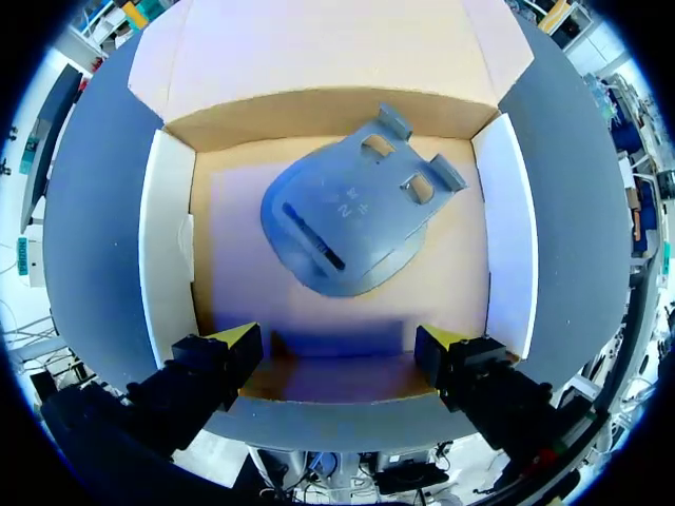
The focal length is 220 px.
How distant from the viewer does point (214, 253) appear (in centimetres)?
11.5

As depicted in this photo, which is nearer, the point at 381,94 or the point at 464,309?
the point at 381,94

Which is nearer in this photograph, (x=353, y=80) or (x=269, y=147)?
(x=353, y=80)

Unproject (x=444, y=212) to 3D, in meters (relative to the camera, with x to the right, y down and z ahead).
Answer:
(0.059, -0.020, 0.114)

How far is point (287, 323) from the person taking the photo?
4.51 inches

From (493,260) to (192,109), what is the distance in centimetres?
18.6

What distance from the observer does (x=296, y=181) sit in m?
0.098

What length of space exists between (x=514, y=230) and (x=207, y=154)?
0.607 ft

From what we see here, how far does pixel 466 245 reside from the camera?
0.373 ft

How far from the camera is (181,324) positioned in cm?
10.7

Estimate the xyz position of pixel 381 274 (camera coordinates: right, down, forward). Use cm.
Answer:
(2.1, 1.4, 11.2)

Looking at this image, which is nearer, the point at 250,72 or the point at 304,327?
the point at 250,72

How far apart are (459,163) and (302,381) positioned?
15.0 cm

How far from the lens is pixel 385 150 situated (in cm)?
11.1

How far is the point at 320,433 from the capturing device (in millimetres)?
117

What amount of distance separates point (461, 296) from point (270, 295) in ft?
0.355

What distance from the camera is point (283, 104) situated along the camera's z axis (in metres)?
0.091

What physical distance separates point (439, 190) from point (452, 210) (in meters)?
0.026

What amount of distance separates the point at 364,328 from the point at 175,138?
15.9cm

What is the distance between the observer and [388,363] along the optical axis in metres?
0.107

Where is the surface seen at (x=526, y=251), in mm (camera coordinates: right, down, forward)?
(91, 2, 80)
